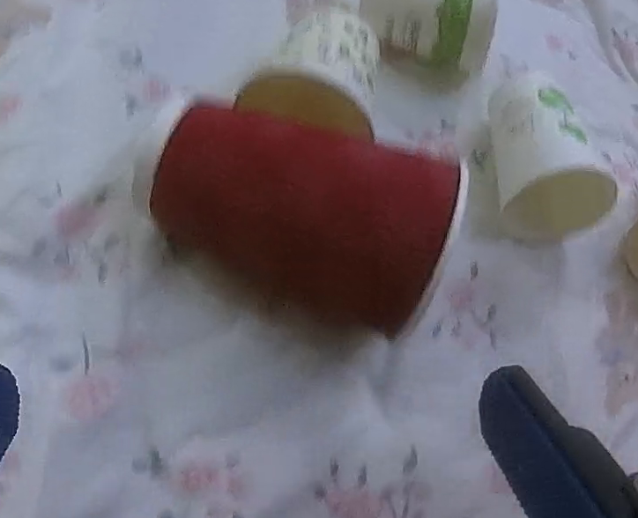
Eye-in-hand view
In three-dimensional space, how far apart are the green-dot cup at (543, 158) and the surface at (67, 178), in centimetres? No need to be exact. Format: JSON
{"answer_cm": 24}
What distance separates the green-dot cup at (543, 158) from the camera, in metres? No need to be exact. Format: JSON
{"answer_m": 0.26}
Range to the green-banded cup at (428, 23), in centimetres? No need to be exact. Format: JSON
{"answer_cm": 30}
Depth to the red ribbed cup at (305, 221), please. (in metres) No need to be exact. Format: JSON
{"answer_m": 0.21}
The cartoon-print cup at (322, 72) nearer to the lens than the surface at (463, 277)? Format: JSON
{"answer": true}
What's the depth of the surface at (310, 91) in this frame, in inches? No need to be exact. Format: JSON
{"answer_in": 9}
